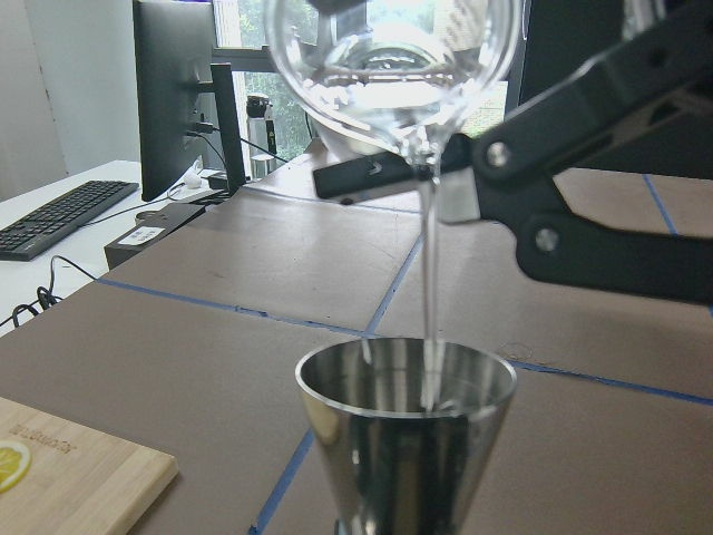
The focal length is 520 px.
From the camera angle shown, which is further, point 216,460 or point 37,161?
point 37,161

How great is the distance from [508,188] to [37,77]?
92.53 inches

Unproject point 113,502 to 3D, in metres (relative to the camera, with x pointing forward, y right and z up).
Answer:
(0.382, -0.181, -0.172)

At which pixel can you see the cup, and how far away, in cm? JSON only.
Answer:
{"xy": [390, 68], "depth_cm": 13.7}

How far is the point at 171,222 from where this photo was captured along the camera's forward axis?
3.291ft

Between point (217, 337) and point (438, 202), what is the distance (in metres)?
0.513

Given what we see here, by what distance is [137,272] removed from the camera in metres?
0.743

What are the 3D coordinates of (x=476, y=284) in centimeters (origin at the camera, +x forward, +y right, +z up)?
(71.4, 16.4, -2.0)

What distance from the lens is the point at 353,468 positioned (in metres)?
0.191

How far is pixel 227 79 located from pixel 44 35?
4.491ft

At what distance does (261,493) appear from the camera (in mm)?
412

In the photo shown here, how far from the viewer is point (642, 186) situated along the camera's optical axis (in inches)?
42.91

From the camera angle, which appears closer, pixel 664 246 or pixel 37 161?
pixel 664 246

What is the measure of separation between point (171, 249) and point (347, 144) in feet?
2.368

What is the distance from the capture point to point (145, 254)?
0.795m

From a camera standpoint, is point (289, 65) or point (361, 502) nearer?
point (289, 65)

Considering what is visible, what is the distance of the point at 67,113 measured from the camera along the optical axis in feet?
6.836

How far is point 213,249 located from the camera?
814 millimetres
